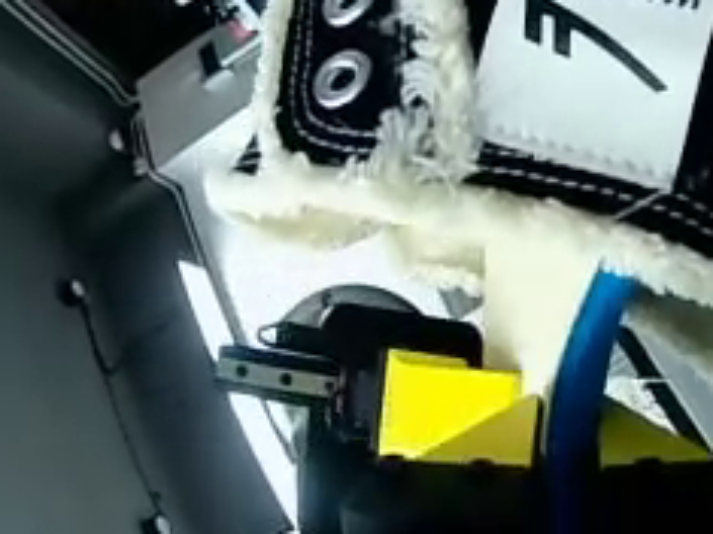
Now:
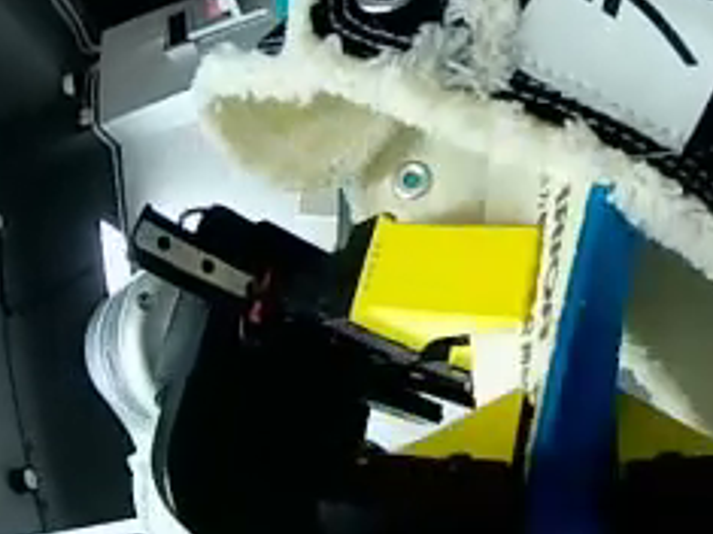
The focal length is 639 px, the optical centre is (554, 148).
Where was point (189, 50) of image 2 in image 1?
[226, 76]
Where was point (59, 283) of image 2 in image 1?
[150, 330]
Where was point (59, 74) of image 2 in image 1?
[104, 132]
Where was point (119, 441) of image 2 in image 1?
[243, 469]
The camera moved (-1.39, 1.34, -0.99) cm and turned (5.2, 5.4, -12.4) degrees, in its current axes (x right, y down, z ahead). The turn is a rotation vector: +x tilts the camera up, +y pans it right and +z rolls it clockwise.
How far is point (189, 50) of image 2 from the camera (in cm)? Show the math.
In image 1: (226, 76)
Lens distortion: too large to triangulate
Estimated depth ≈ 336.0 cm
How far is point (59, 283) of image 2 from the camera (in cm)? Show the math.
In image 1: (150, 330)
Lens distortion: too large to triangulate
Estimated depth ≈ 273.8 cm
